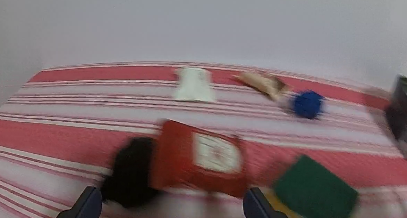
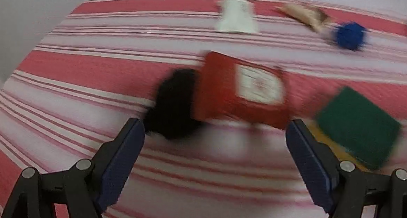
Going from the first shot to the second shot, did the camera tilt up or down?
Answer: down
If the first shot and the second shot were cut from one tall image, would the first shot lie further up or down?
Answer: up
